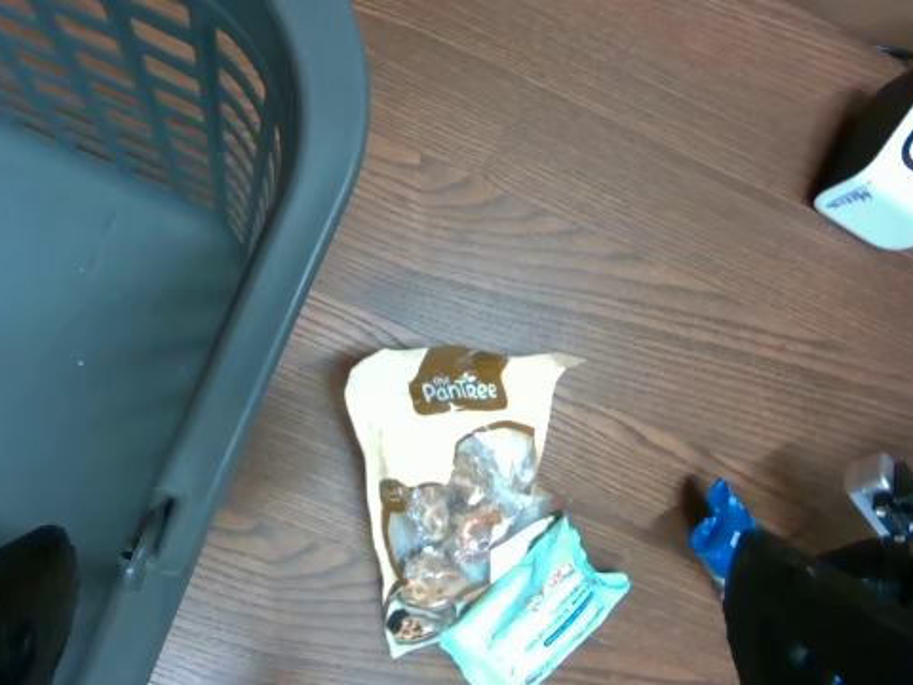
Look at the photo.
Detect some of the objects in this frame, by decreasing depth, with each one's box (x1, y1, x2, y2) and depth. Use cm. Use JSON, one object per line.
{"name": "teal and white packet", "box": [441, 516, 630, 685], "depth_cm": 41.1}
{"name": "beige snack bag", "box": [346, 346, 580, 656], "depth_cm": 40.4}

